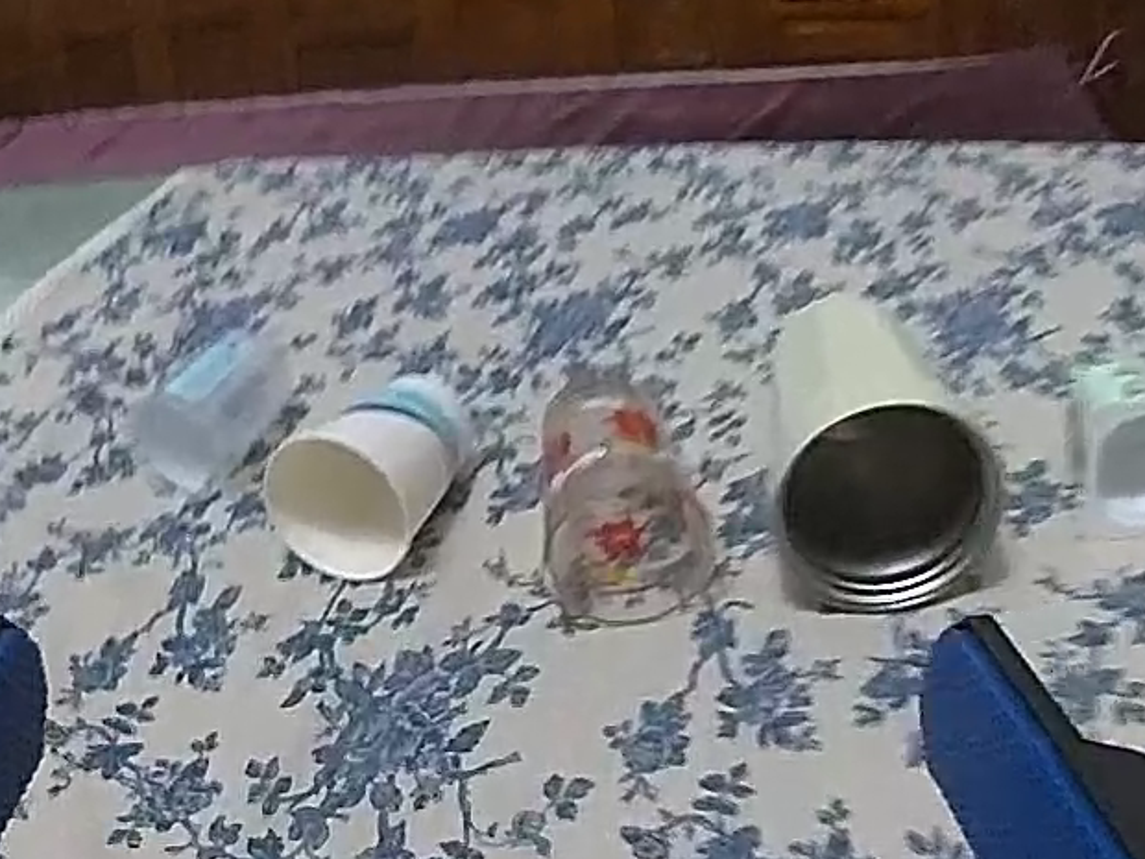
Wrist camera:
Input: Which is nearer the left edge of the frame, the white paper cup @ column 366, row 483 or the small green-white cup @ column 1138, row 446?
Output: the white paper cup
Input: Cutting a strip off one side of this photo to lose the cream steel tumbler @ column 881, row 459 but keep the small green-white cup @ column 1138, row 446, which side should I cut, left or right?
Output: left
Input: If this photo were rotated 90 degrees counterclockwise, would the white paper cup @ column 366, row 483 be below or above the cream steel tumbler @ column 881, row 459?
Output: below
